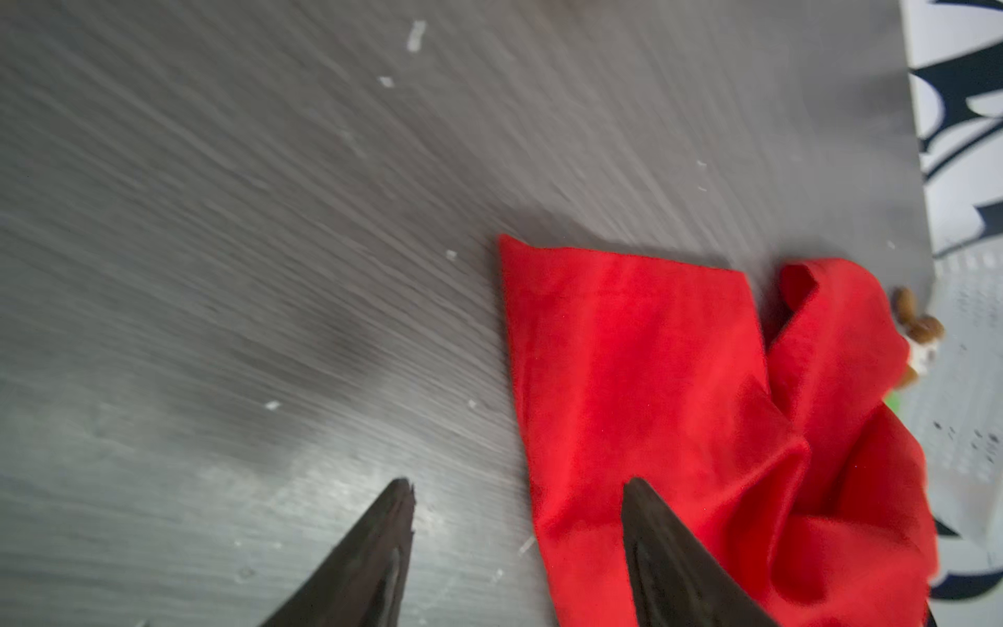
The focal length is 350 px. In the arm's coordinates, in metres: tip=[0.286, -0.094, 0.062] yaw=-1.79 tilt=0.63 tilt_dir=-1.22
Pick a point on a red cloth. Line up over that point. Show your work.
Red cloth: at (768, 442)
Spot straight below the gripper: (438, 424)
Error right in the picture ≈ 0.181 m
Error up in the picture ≈ -0.039 m
Picture right, in the arm's axes = (cos(yaw), sin(yaw)) = (cos(-1.79), sin(-1.79)) = (-0.217, -0.976)
Picture up, in the arm's axes = (-sin(yaw), cos(yaw)) = (0.976, -0.217)
Move = error right · picture right + error up · picture up = 0.181 · (-0.217, -0.976) + (-0.039) · (0.976, -0.217) = (-0.077, -0.168) m
Target = tip + move = (0.286, -0.094) + (-0.077, -0.168) = (0.209, -0.262) m
Length of the move = √((-0.077)² + (-0.168)²) = 0.185 m
Lined up to begin with (within 0.02 m)? 0.185 ≥ 0.02, so no
